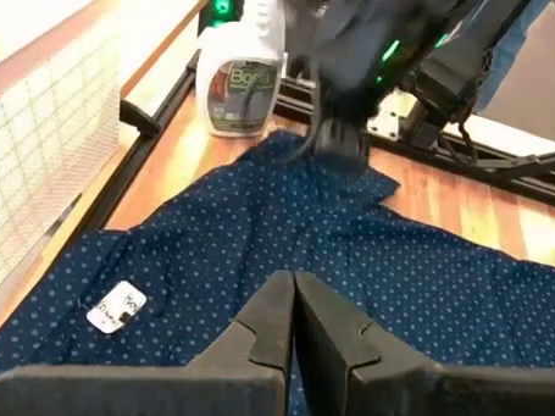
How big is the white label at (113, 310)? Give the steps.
True size ≈ 5.1 cm
Endpoints: (96, 327), (137, 289)
Size in the image = √((137 − 96)² + (327 − 289)²) = 56 px
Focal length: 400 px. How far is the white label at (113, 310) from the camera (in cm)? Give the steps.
Depth = focal length × true size ÷ size in the image = 400 × 5.1 ÷ 56 = 36.4 cm
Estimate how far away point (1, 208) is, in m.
0.336
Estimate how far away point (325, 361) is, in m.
0.074
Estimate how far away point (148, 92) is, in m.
0.588
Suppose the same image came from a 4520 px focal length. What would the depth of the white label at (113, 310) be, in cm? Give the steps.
Depth = focal length × true size ÷ size in the image = 4520 × 5.1 ÷ 56 = 411.6 cm
